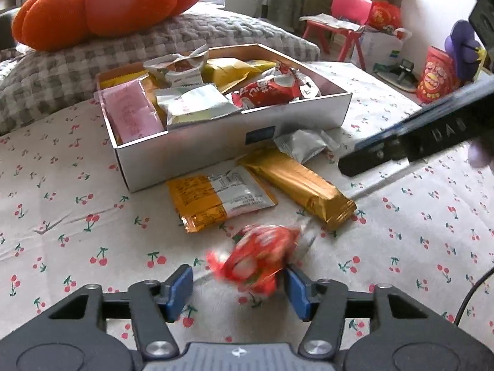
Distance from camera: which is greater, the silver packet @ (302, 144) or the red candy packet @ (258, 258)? The silver packet
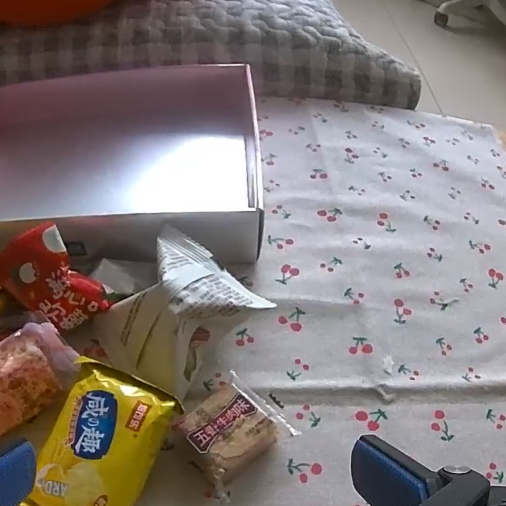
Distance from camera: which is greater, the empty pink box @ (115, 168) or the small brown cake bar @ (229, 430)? The empty pink box
